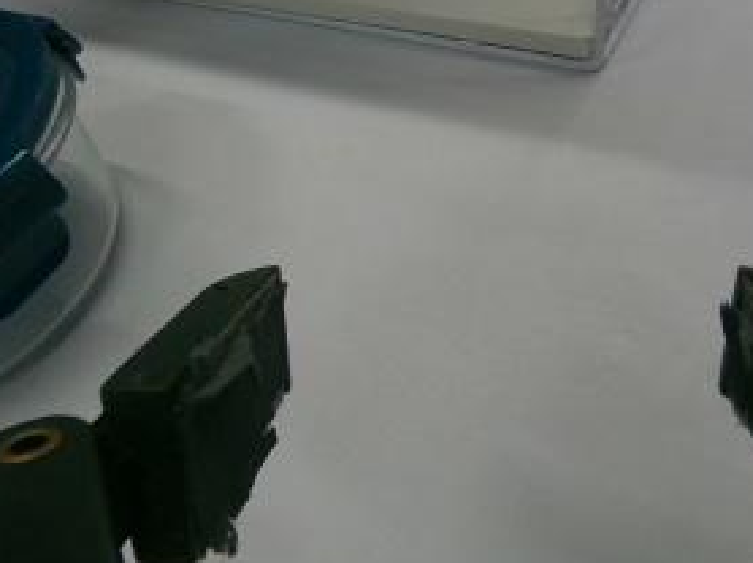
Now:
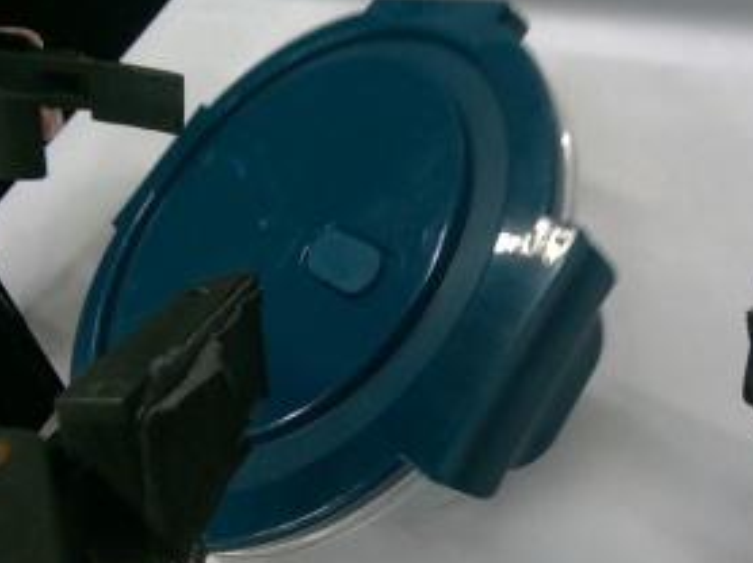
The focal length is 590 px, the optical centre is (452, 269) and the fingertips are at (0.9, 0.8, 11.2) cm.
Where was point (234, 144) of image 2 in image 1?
out of view
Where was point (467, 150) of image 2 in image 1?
out of view
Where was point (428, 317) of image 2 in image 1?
out of view
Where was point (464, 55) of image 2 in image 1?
[1, 45]
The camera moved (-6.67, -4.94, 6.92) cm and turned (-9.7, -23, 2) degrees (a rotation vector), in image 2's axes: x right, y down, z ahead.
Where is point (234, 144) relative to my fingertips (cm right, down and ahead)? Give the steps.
Same point in image 1: out of view, so can't triangulate
Depth by eye ~ 17.1 cm
Right of the camera = (x - centre x) * depth / focal length = (234 - 452) * 17.1 / 590 = -6.3 cm
Down from the camera = (y - centre y) * depth / focal length = (144 - 269) * 17.1 / 590 = -3.6 cm
Offset = (right, down, depth) - fingertips = (-6.3, -3.6, 17.1) - (0.9, 0.8, 11.2) = (-7.2, -4.4, 5.9) cm
Would the fingertips close on that exact spot? no
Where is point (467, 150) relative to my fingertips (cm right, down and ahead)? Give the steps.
Same point in image 1: out of view, so can't triangulate
Depth by eye ~ 12.5 cm
Right of the camera = (x - centre x) * depth / focal length = (467 - 452) * 12.5 / 590 = 0.3 cm
Down from the camera = (y - centre y) * depth / focal length = (150 - 269) * 12.5 / 590 = -2.5 cm
Offset = (right, down, depth) - fingertips = (0.3, -2.5, 12.5) - (0.9, 0.8, 11.2) = (-0.6, -3.3, 1.3) cm
Would the fingertips close on that exact spot? no
